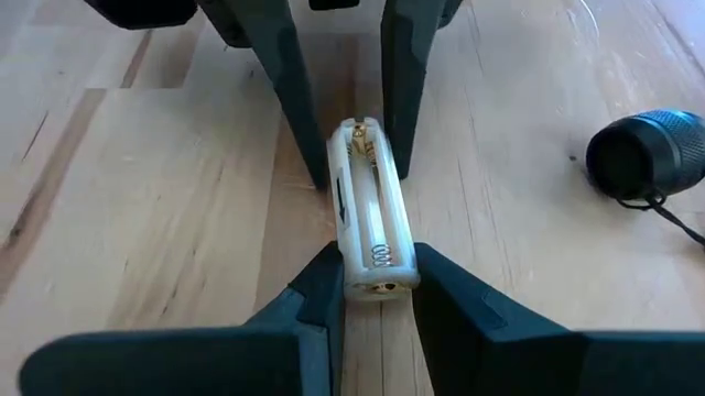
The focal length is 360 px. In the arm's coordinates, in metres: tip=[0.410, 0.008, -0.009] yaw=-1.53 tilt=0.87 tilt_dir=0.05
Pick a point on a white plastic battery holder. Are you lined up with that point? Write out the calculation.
White plastic battery holder: pixel (369, 209)
Where the gripper would land if lowered straight down: (386, 260)
Gap right in the picture ≈ -0.006 m
Gap up in the picture ≈ 0.009 m
Picture right, in the arm's axes = (cos(yaw), sin(yaw)) = (cos(-1.53), sin(-1.53)) = (0.041, -0.999)
Picture up, in the arm's axes = (-sin(yaw), cos(yaw)) = (0.999, 0.041)
Move = gap right × picture right + gap up × picture up = -0.006 × (0.041, -0.999) + 0.009 × (0.999, 0.041) = (0.009, 0.006) m
New position = tip + move = (0.410, 0.008) + (0.009, 0.006) = (0.419, 0.014) m
Distance to move = √(0.009² + 0.006²) = 0.011 m
Lined up (within 0.02 m)? 0.011 < 0.02, so yes
